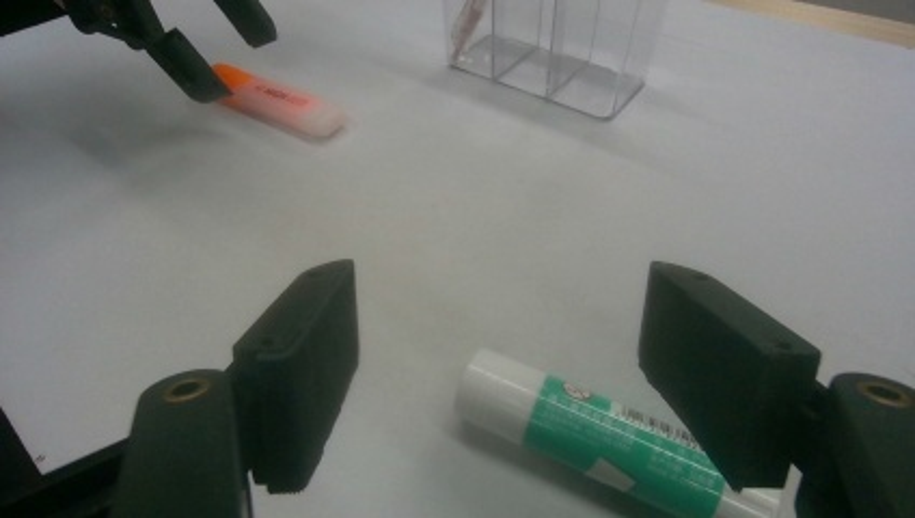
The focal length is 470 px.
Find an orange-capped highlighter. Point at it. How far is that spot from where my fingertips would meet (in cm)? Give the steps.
Where the fingertips would meet: at (493, 286), depth ≈ 11.2 cm
Orange-capped highlighter: at (270, 102), depth ≈ 29.4 cm
Ahead = object depth - fingertip depth = 29.4 - 11.2 = 18.2 cm
Right of the fingertips ≈ -12.6 cm
Down from the fingertips ≈ -10.5 cm
Distance = sqrt(ahead^2 + right^2 + down^2) = sqrt(18.2^2 + (-12.6)^2 + (-10.5)^2) = 24.5 cm
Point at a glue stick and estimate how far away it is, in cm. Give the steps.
Pixel: (633, 452)
Edge pixels: (603, 483), (633, 411)
Size in pixels = sqrt((633 - 603)^2 + (483 - 411)^2) = 78 px
True size ≈ 2.3 cm
Depth = focal length * true size / size in pixels = 470 * 2.3 / 78 = 13.9 cm
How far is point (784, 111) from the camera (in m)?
0.285
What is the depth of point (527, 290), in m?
0.207
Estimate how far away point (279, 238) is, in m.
0.235
